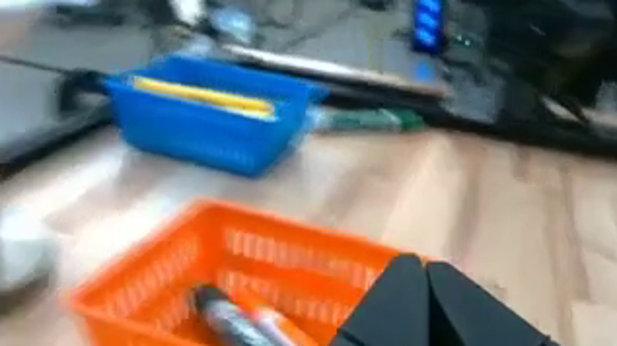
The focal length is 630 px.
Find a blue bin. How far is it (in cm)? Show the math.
Position in the image: (187, 131)
Endpoints: (108, 88), (301, 134)
Size in pixels = sqrt((301 - 108)**2 + (134 - 88)**2) = 198 px
Actual size ~ 15.9 cm
Depth = focal length * actual size / size in pixels = 630 * 15.9 / 198 = 50.6 cm
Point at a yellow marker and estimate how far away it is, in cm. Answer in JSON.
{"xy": [170, 90], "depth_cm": 53.7}
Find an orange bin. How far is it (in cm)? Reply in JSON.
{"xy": [232, 247], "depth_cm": 34.2}
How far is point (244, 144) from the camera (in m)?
0.490
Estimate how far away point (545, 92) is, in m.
0.647
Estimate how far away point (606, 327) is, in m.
0.381
